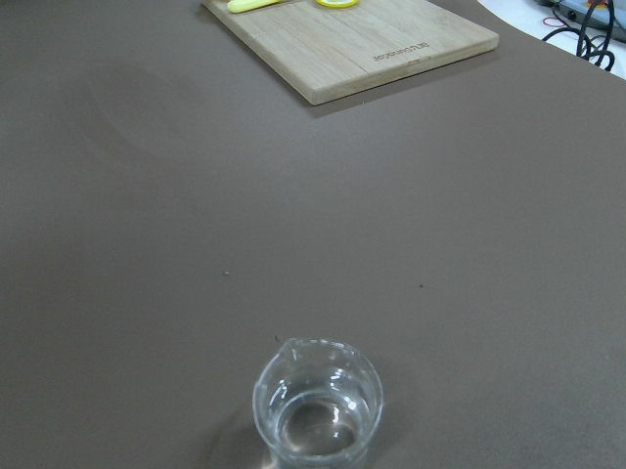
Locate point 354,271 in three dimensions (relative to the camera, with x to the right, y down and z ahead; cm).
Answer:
(2.6, 2.5, 29.4)

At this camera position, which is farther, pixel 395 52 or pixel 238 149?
pixel 395 52

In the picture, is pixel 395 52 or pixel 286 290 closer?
pixel 286 290

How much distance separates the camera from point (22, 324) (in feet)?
0.885

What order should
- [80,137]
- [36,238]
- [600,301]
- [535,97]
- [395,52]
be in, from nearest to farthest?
[600,301] → [36,238] → [80,137] → [535,97] → [395,52]

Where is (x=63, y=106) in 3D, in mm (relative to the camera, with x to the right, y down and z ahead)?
(-248, -126, 446)

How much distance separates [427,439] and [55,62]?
546 mm

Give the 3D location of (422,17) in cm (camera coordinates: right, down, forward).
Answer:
(12.8, -25.8, 53.8)

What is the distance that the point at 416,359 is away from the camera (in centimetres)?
25.0

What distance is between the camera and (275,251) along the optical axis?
0.306 m

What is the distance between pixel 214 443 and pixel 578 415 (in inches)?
7.14

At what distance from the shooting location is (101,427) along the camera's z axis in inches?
8.91

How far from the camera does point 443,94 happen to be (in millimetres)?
446

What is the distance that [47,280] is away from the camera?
0.960 ft

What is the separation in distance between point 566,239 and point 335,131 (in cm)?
20.5

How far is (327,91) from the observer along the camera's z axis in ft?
1.410

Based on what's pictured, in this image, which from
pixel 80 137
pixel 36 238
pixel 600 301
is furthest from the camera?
pixel 80 137

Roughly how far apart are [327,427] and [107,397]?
0.382 feet

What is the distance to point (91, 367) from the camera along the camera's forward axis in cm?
24.9

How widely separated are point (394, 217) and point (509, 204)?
87 mm

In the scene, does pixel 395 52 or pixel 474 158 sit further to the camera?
pixel 395 52

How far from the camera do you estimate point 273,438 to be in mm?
181

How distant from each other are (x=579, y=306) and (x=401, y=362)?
11.7 centimetres
